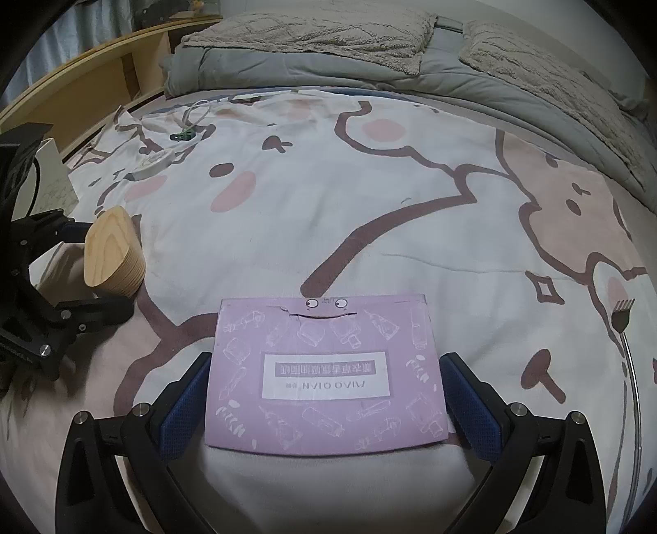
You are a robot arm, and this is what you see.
In camera coordinates, the spot at pixel [395, 359] has a depth of 10cm.
Comparing the spot at pixel [283, 193] with the spot at pixel [389, 384], the object at greater depth is the spot at pixel [283, 193].
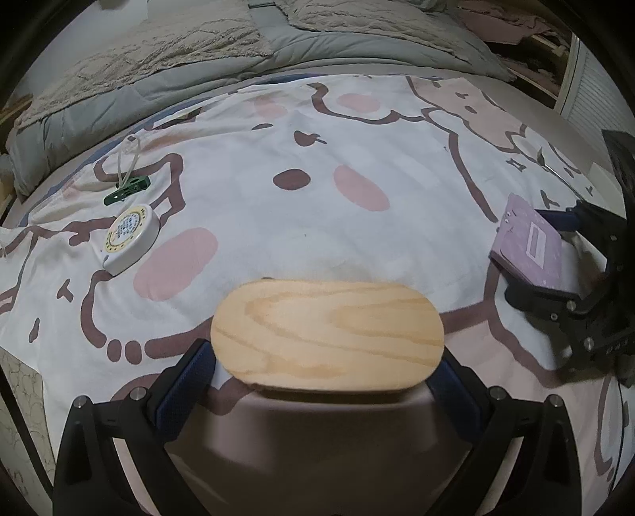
In camera coordinates, the spot at pixel [214, 159] has a depth of 18cm.
Comparing the spot at pixel [277, 318] with the spot at pixel [455, 125], the object at greater depth is the spot at pixel [455, 125].
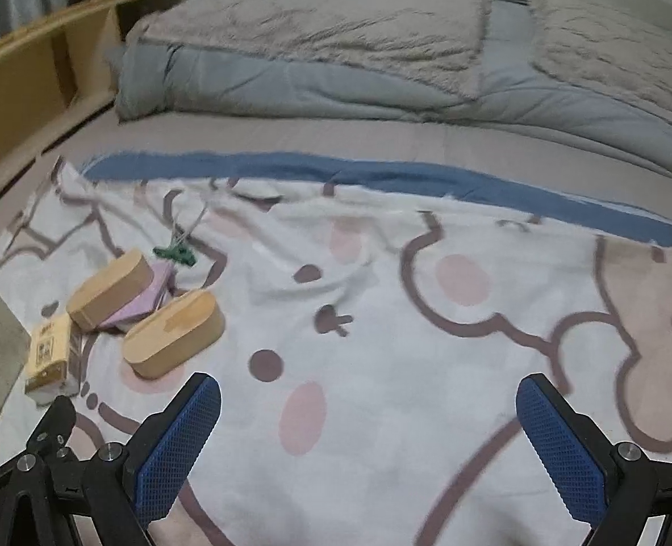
In camera coordinates, the spot at pixel [147, 210] has a depth of 35cm.
Comparing the spot at pixel [140, 132] with the spot at pixel [437, 311], the object at greater depth is the spot at pixel [140, 132].
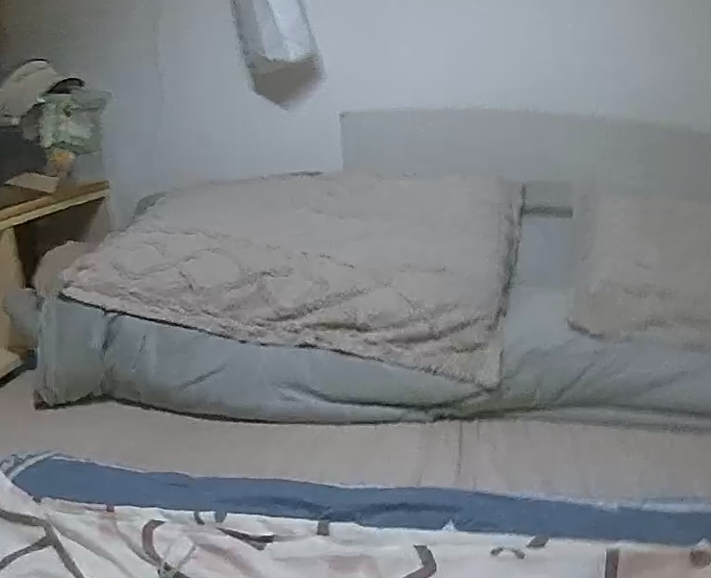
In camera coordinates, the spot at pixel [248, 67] has a depth of 118cm.
Comparing the spot at pixel [544, 352] with the spot at pixel [443, 240], the object at greater depth is the spot at pixel [443, 240].
